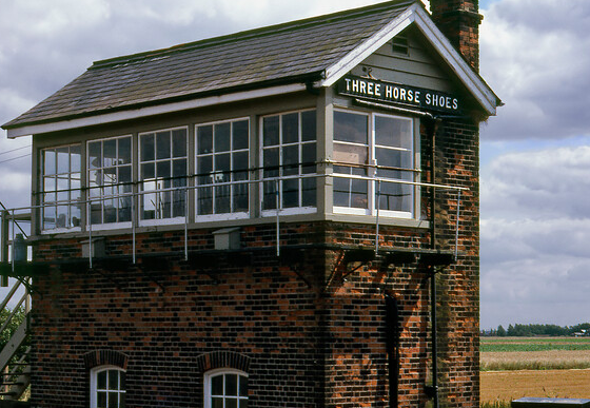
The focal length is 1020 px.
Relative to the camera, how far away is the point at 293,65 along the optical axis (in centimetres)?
1514

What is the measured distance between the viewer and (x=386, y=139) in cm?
1555

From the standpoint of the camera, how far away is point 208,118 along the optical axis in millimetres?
16004

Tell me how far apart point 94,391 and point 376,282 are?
18.3 ft

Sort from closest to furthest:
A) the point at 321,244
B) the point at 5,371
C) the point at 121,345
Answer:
the point at 321,244, the point at 121,345, the point at 5,371

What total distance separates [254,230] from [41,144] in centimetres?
544

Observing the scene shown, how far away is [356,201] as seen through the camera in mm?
15127

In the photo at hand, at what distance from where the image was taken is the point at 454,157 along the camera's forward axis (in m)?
16.6

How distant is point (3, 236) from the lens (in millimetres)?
18478

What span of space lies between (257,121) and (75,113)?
387 cm

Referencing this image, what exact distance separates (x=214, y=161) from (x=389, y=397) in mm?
4489

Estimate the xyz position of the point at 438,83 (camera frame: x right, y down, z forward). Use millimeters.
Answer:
(2299, -1921, 16443)

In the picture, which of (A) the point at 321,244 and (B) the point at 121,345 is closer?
(A) the point at 321,244

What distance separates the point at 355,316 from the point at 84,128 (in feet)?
20.4

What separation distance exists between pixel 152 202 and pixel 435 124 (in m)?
4.79

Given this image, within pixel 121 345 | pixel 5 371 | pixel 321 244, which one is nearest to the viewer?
pixel 321 244

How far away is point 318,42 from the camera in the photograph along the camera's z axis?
52.5 feet

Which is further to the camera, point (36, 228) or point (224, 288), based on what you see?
point (36, 228)

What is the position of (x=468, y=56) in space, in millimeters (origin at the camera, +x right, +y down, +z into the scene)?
(2866, -2440, 17028)

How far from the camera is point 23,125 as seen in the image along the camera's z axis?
60.1ft

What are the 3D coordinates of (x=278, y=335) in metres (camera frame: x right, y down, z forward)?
(-0.23, 1.89, 14.63)

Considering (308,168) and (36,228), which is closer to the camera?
(308,168)

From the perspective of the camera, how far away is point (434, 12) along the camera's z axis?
57.0ft
